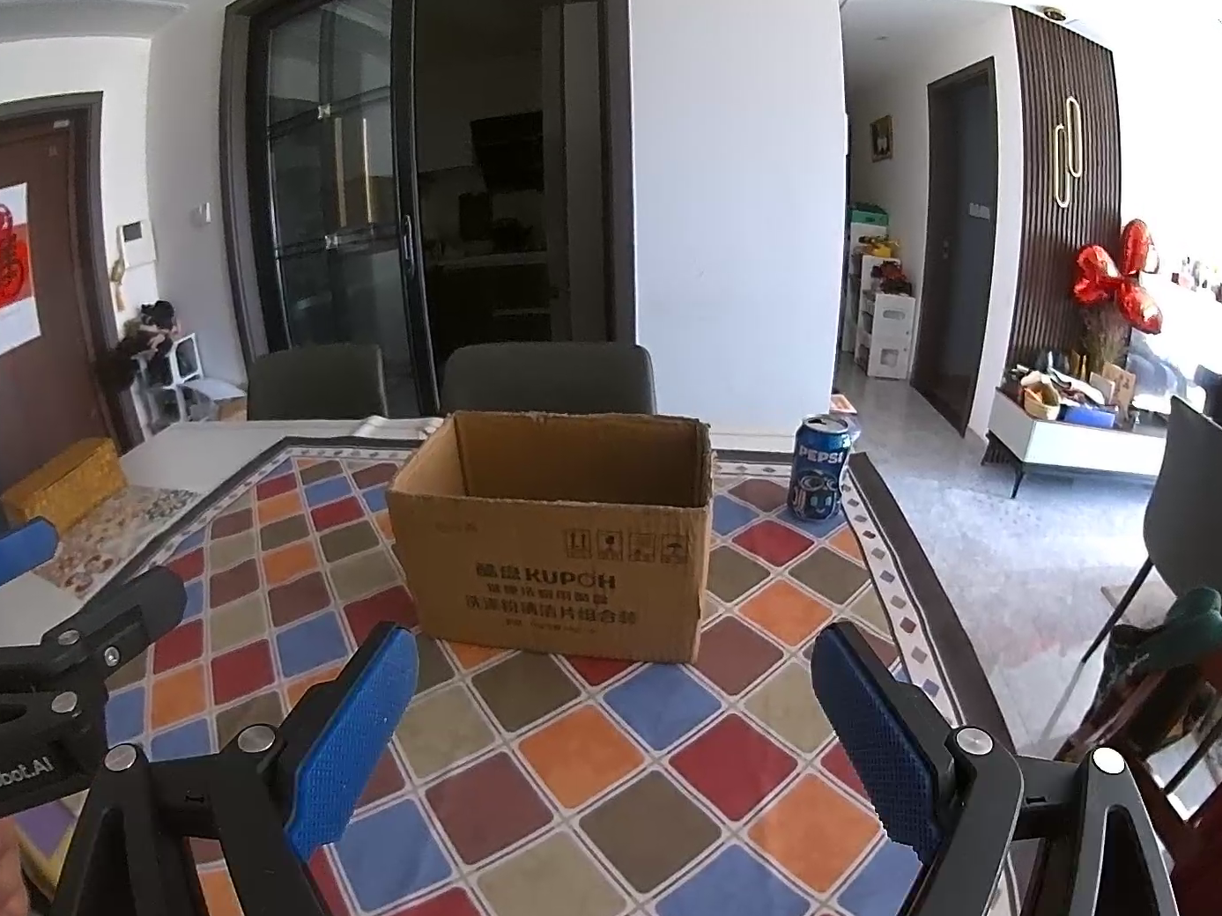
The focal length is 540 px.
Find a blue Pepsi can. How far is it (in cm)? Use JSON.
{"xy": [821, 469], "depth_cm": 54.6}
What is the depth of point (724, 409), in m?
1.607
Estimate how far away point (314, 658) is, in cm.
40.4
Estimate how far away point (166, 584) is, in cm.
11.1
